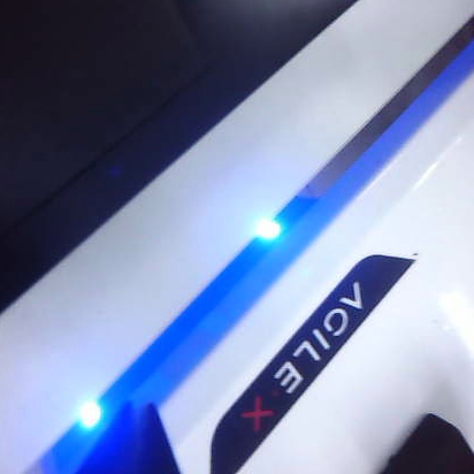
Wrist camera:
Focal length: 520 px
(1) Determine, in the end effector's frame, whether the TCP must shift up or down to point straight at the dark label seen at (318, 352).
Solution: The gripper should go down.
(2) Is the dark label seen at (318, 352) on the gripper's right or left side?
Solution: For the dark label seen at (318, 352), it's right.
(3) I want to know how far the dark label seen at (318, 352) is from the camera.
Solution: Roughly 24.8 centimeters from the viewpoint.
